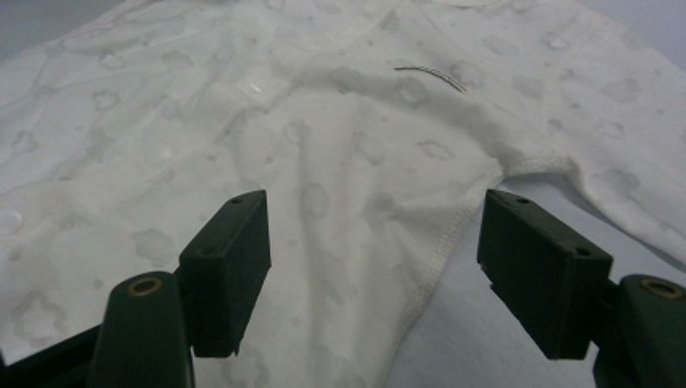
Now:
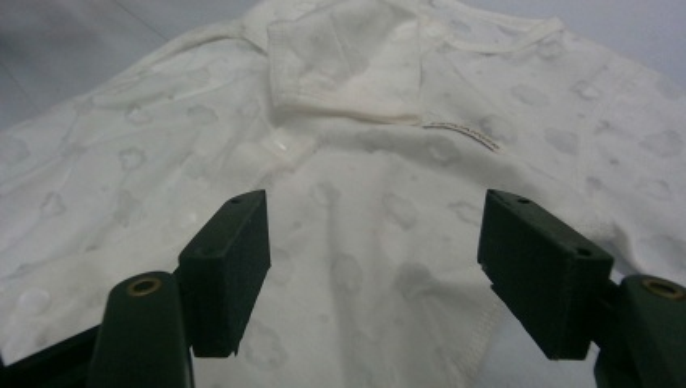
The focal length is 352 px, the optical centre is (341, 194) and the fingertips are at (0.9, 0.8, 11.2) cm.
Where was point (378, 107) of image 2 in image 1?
[353, 54]
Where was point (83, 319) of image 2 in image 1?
[56, 239]
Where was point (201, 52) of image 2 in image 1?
[177, 2]
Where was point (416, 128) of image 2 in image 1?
[388, 70]
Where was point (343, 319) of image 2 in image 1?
[311, 242]
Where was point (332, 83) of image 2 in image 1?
[308, 30]
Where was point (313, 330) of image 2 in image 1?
[283, 254]
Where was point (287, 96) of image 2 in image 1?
[262, 41]
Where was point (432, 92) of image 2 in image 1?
[406, 41]
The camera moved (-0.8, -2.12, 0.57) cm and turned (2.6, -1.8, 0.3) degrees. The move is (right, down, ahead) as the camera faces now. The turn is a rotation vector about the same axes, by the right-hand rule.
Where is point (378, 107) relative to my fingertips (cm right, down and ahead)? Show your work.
In image 1: (353, 54)
Lens distortion: small
Corrected for the turn = (353, 54) rotated by (-2.6, 1.8, -0.3) degrees = (363, 72)
Shift in y = 72 − 107 = -35 px
Pixels from centre = 72 − 194 = -122 px
Depth = (focal length × move down − pixels from centre × move ahead) ÷ shift = (352 × (-2.12) − (-122) × 0.57) ÷ (-35) = (-746.24 − (-69.54)) ÷ (-35) = -676.7 ÷ (-35) = 19.3 cm
Right of the camera = (x − centre x) × depth ÷ focal length = (378 − 341) × 19.3 ÷ 352 = 2.0 cm
Down from the camera = (y − centre y) × depth ÷ focal length = (107 − 194) × 19.3 ÷ 352 = -4.8 cm
From the fingertips = (right, down, depth) − fingertips = (2.0, -4.8, 19.3) − (0.9, 0.8, 11.2) = (1.1, -5.6, 8.1) cm
Is that point where the fingertips would close? no
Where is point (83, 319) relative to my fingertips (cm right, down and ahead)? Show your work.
In image 1: (56, 239)
Lens distortion: small
Corrected for the turn = (56, 239) rotated by (-2.6, 1.8, -0.3) degrees = (72, 255)
Shift in y = 255 − 319 = -64 px
Pixels from centre = 255 − 194 = 61 px
Depth = (focal length × move down − pixels from centre × move ahead) ÷ shift = (352 × (-2.12) − 61 × 0.57) ÷ (-64) = (-746.24 − 34.77) ÷ (-64) = -781.01 ÷ (-64) = 12.2 cm
Right of the camera = (x − centre x) × depth ÷ focal length = (83 − 341) × 12.2 ÷ 352 = -8.9 cm
Down from the camera = (y − centre y) × depth ÷ focal length = (319 − 194) × 12.2 ÷ 352 = 4.3 cm
From the fingertips = (right, down, depth) − fingertips = (-8.9, 4.3, 12.2) − (0.9, 0.8, 11.2) = (-9.8, 3.5, 1.0) cm
Is that point where the fingertips would close? no
